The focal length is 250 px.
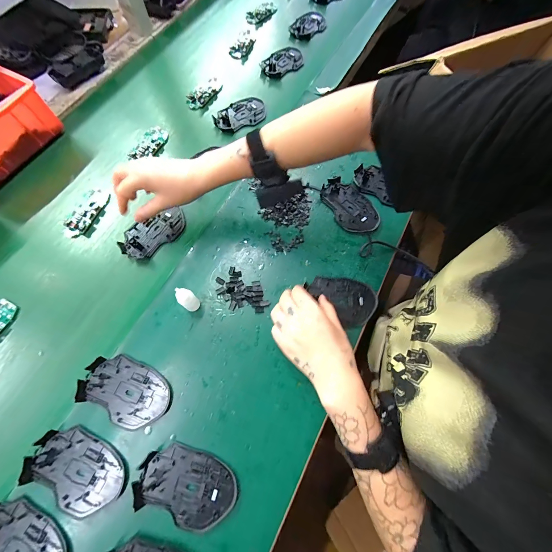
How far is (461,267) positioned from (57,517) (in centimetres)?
52.7

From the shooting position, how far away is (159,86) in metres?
0.61

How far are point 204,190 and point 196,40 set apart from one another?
1.789 ft

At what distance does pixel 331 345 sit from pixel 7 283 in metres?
0.50

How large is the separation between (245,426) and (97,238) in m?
0.38

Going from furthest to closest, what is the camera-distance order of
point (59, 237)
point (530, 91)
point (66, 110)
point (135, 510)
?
point (66, 110)
point (59, 237)
point (135, 510)
point (530, 91)

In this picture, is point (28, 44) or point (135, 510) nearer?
point (135, 510)

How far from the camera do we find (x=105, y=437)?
320mm

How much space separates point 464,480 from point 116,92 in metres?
0.84

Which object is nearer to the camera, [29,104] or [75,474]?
[75,474]

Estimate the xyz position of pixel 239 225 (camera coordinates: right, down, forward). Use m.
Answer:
(-0.062, -0.087, 0.434)

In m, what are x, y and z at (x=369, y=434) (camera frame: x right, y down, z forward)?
(0.105, 0.178, 0.285)

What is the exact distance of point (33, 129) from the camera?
45.5cm

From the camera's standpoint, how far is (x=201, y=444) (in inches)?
12.71

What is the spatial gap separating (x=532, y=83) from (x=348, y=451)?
1.223 ft

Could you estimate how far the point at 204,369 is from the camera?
0.36m

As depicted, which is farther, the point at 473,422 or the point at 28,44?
the point at 28,44

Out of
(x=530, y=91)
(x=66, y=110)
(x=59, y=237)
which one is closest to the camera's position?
(x=530, y=91)

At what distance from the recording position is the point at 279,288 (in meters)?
0.40

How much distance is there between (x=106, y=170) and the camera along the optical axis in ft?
1.53

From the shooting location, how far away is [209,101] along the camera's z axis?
0.55m

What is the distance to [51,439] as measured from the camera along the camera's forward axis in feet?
1.03

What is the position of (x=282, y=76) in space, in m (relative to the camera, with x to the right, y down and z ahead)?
(0.015, -0.454, 0.577)
